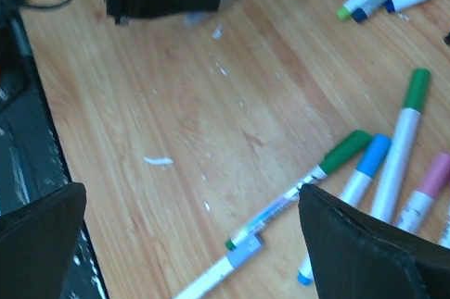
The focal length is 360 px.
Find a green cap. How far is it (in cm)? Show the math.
Position in the image: (422, 76)
Edges: (412, 109), (422, 68)
Size in the image = sqrt((422 - 412)^2 + (109 - 68)^2) = 42 px
True size: about 3.0 cm
Depth = focal length * true size / size in the image = 360 * 3.0 / 42 = 25.7 cm
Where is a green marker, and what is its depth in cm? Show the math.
Position in the image: (358, 139)
Edges: (228, 249), (366, 132)
Size in the image = sqrt((366 - 228)^2 + (249 - 132)^2) = 181 px
True size: about 14.0 cm
Depth = focal length * true size / size in the image = 360 * 14.0 / 181 = 27.8 cm
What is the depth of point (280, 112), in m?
0.305
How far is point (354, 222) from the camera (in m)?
0.101
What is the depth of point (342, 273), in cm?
10.4
